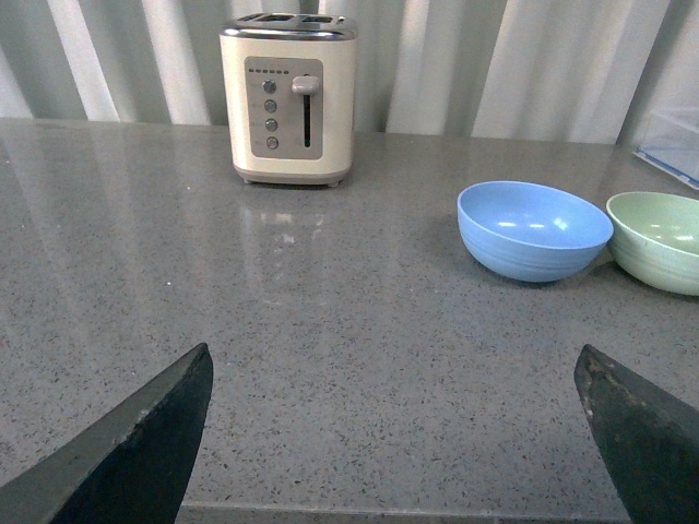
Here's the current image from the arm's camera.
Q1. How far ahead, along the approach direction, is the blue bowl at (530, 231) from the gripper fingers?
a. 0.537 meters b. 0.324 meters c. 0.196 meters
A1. b

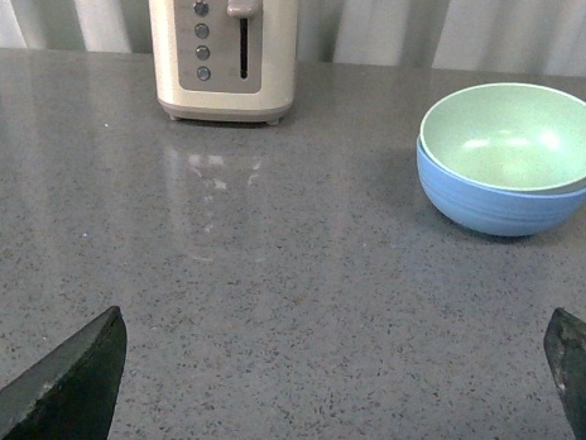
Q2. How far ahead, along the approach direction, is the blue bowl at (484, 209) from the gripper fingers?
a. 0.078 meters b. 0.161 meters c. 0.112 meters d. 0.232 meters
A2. d

